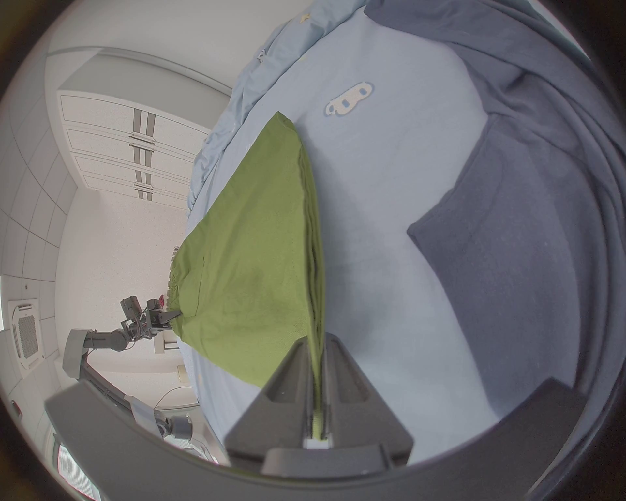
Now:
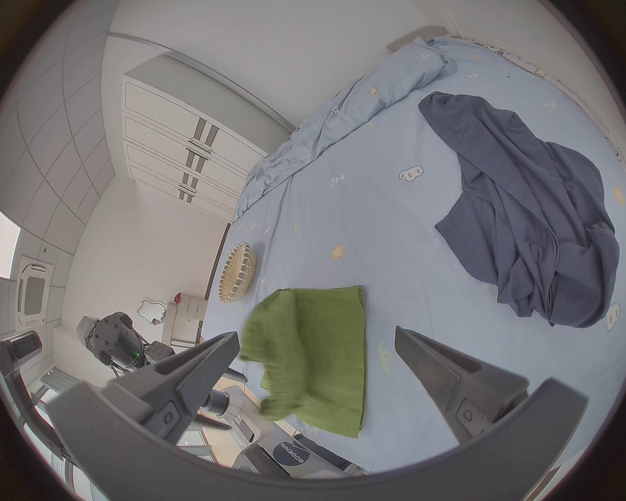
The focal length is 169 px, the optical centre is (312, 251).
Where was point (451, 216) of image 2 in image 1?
[463, 192]
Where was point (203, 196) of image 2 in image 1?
[161, 190]
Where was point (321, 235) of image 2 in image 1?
hidden
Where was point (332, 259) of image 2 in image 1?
hidden
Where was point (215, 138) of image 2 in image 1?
[154, 126]
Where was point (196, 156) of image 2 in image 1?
[141, 150]
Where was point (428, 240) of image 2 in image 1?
[386, 272]
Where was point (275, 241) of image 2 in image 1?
hidden
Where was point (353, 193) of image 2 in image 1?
hidden
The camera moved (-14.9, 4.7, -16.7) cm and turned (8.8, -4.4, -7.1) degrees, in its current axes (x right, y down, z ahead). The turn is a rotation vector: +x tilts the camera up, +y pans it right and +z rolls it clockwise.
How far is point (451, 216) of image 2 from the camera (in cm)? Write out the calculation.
Same point in image 1: (463, 192)
Lens distortion: too large to triangulate
Depth ≈ 22.3 cm
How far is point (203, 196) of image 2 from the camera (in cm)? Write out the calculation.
Same point in image 1: (161, 190)
Lens distortion: too large to triangulate
Depth ≈ 192.5 cm
